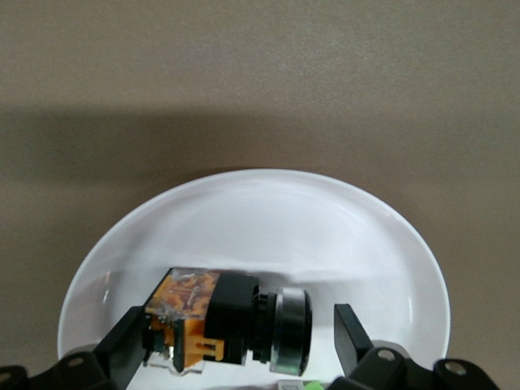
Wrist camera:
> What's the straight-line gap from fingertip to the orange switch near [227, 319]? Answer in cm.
Right now, the orange switch near [227, 319] is 4.7 cm from the gripper tips.
